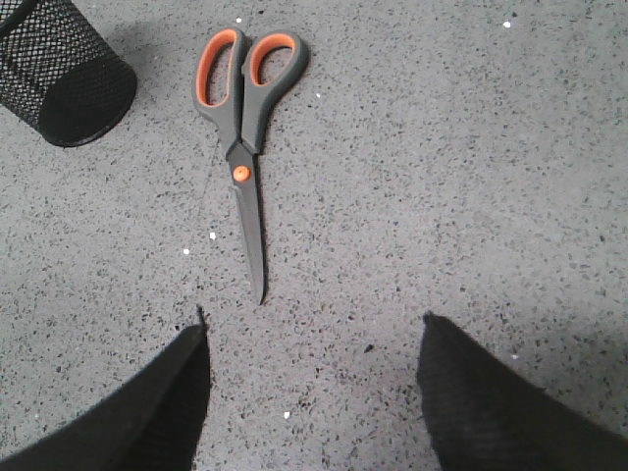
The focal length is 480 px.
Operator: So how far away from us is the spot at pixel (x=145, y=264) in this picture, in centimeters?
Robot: It's roughly 28.5 cm from the lens.
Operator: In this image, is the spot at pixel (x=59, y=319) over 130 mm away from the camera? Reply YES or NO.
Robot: YES.
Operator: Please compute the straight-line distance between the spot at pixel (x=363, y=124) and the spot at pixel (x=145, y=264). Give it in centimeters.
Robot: Just about 15.4 cm.
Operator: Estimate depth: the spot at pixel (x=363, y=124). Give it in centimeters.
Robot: That's 28.8 cm.
